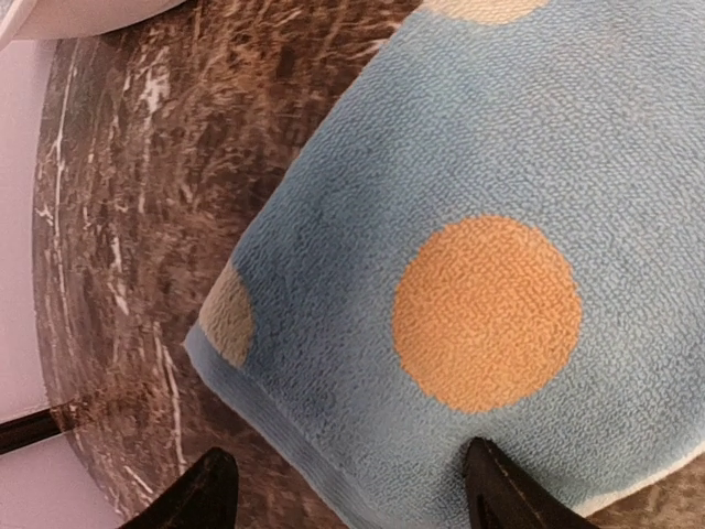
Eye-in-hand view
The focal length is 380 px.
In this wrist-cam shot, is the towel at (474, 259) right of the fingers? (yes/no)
Yes.

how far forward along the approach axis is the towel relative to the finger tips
0.014 m.

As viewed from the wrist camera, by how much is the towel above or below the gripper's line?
Up: 0.055 m.

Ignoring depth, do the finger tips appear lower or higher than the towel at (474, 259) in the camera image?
Lower.

